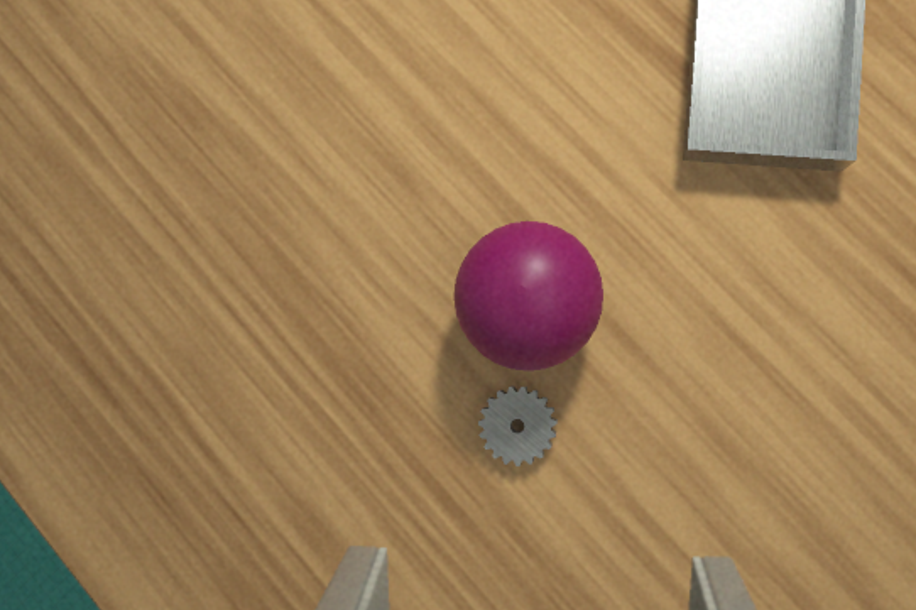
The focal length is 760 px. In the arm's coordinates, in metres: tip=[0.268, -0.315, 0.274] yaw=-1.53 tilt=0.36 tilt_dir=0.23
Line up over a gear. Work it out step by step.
Gear: pixel (512, 438)
Where the gripper would land: (576, 442)
Offset right in the picture ≈ -0.025 m
Offset up in the picture ≈ 0.002 m
Picture right, in the arm's axes = (cos(yaw), sin(yaw)) = (cos(-1.53), sin(-1.53)) = (0.041, -0.999)
Picture up, in the arm's axes = (-sin(yaw), cos(yaw)) = (0.999, 0.041)
Move = offset right × picture right + offset up × picture up = -0.025 × (0.041, -0.999) + 0.002 × (0.999, 0.041) = (0.001, 0.025) m
Goal = tip + move = (0.268, -0.315) + (0.001, 0.025) = (0.269, -0.290) m
Distance to move = √(0.001² + 0.025²) = 0.025 m
Already lined up (within 0.02 m)? 0.025 ≥ 0.02, so no
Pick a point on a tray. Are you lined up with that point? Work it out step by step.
Tray: pixel (776, 49)
Where the gripper would land: (576, 442)
Offset right in the picture ≈ 0.081 m
Offset up in the picture ≈ 0.164 m
Picture right, in the arm's axes = (cos(yaw), sin(yaw)) = (cos(-1.53), sin(-1.53)) = (0.041, -0.999)
Picture up, in the arm's axes = (-sin(yaw), cos(yaw)) = (0.999, 0.041)
Move = offset right × picture right + offset up × picture up = 0.081 × (0.041, -0.999) + 0.164 × (0.999, 0.041) = (0.167, -0.074) m
Goal = tip + move = (0.268, -0.315) + (0.167, -0.074) = (0.435, -0.389) m
Distance to move = √(0.167² + (-0.074)²) = 0.183 m
Lined up (within 0.02 m)? 0.183 ≥ 0.02, so no
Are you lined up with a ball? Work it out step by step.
Ball: pixel (528, 296)
Where the gripper would land: (576, 442)
Offset right in the picture ≈ -0.016 m
Offset up in the picture ≈ 0.056 m
Picture right, in the arm's axes = (cos(yaw), sin(yaw)) = (cos(-1.53), sin(-1.53)) = (0.041, -0.999)
Picture up, in the arm's axes = (-sin(yaw), cos(yaw)) = (0.999, 0.041)
Move = offset right × picture right + offset up × picture up = -0.016 × (0.041, -0.999) + 0.056 × (0.999, 0.041) = (0.055, 0.018) m
Goal = tip + move = (0.268, -0.315) + (0.055, 0.018) = (0.323, -0.297) m
Distance to move = √(0.055² + 0.018²) = 0.058 m
Lined up (within 0.02 m)? 0.058 ≥ 0.02, so no
